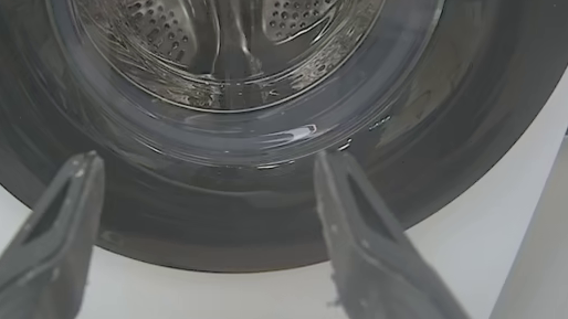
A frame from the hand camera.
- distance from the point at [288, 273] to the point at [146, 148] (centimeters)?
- Roughly 20.4 cm
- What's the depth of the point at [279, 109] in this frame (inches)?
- Roughly 20.1 in
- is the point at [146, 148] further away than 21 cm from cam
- Yes
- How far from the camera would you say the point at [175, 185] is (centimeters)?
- Roughly 46.2 cm
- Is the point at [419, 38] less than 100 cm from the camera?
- Yes
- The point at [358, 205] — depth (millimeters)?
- Roughly 87 mm
